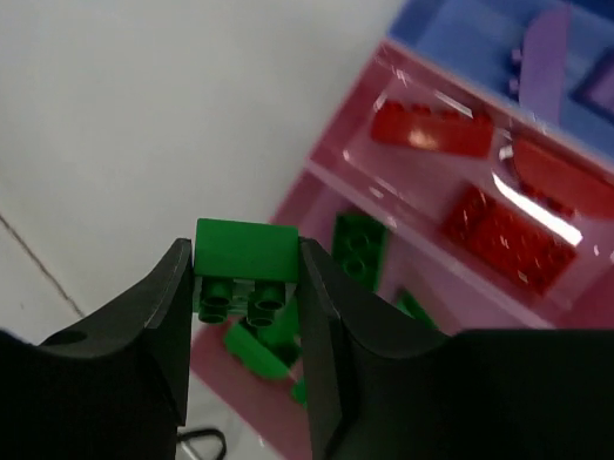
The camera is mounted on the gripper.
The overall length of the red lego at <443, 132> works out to 2.5 inches.
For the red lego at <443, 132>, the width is 0.8 inches.
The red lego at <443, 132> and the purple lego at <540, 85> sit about 2.0 inches from each other.
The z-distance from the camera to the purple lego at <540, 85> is 9.2 inches.
